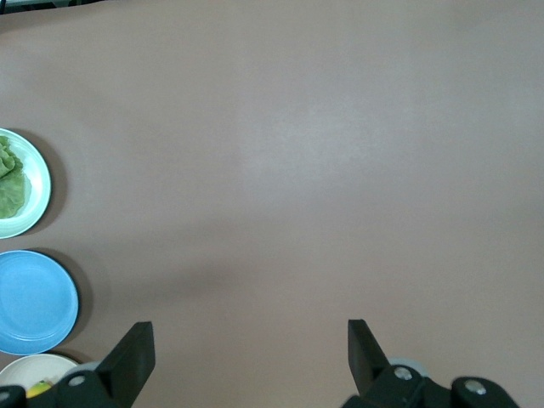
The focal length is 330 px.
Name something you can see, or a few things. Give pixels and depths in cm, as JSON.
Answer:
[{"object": "lettuce", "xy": [8, 183], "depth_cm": 58.1}]

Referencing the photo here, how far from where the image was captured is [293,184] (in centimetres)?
62.3

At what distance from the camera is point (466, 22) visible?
603mm

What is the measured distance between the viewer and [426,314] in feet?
2.15

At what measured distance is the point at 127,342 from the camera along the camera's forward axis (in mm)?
127

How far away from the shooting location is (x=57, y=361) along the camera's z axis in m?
0.62

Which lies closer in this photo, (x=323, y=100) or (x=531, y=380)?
(x=323, y=100)

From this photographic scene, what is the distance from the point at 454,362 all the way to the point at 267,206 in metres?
0.50

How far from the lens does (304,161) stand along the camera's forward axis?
61.9 cm

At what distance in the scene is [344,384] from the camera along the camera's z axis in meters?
0.66

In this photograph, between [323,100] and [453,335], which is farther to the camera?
[453,335]

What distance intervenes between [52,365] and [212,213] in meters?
0.42

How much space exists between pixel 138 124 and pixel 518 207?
746 millimetres

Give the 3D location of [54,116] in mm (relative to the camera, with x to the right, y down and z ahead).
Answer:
(-403, -163, 599)

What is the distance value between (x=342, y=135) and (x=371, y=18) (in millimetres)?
218

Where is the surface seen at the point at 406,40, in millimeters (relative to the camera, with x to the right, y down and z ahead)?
(245, -305, 603)

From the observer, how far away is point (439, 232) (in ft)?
2.10
